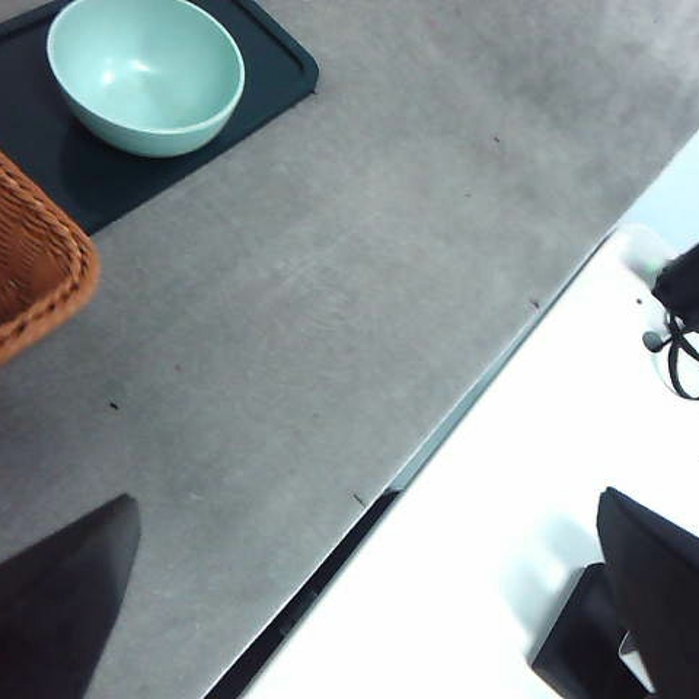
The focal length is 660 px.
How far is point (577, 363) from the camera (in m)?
0.506
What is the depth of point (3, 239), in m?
0.378
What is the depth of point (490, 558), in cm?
42.3
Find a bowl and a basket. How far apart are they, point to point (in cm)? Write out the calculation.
Bowl: at (150, 73), depth: about 48.0 cm
Basket: at (31, 261), depth: about 37.6 cm
Gap across the image: about 15.4 cm
Depth gap = 48.0 - 37.6 = 10.4 cm
Straight-line distance = sqrt(gap across the image^2 + depth gap^2) = sqrt(15.4^2 + 10.4^2) = 18.6 cm
